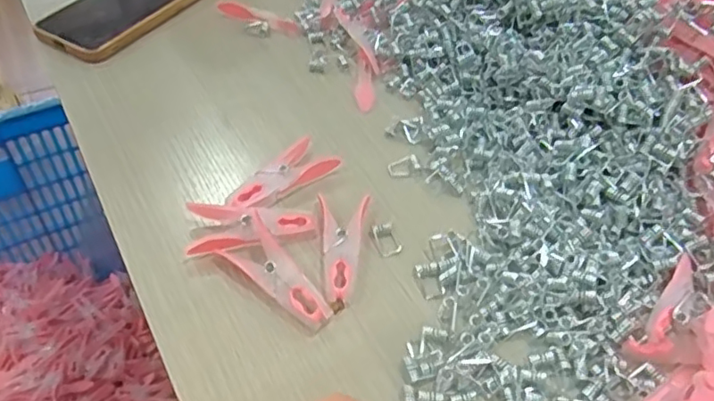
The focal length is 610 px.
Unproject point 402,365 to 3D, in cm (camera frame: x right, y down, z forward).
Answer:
(2.4, 8.8, 32.1)

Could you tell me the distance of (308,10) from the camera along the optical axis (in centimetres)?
53.8

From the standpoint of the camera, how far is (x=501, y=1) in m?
0.478

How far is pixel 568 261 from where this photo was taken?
1.182 ft

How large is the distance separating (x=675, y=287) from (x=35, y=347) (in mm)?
861

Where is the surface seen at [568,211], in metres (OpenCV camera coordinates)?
(0.134, 0.007, 0.384)

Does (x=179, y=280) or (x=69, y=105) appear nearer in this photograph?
(x=179, y=280)

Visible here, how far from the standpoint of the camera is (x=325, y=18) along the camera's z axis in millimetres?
530

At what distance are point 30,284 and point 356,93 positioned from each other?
0.830 m

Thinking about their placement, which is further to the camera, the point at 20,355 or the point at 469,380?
the point at 20,355

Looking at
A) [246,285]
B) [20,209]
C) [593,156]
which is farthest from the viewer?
[20,209]

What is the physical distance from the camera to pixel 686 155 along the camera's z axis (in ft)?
1.293

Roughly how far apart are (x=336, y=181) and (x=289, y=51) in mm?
156

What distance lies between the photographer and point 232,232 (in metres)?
0.366

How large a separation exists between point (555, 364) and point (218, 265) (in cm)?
20.0

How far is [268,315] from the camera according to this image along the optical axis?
340 mm

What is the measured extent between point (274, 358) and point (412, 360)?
2.90 inches

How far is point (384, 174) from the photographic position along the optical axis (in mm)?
423

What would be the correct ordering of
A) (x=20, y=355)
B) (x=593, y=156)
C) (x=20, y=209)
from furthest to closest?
1. (x=20, y=209)
2. (x=20, y=355)
3. (x=593, y=156)

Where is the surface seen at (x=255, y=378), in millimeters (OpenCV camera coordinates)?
(-53, 93, 316)

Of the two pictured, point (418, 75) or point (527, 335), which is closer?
point (527, 335)

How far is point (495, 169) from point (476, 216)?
44mm

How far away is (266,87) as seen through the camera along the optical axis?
0.490 meters
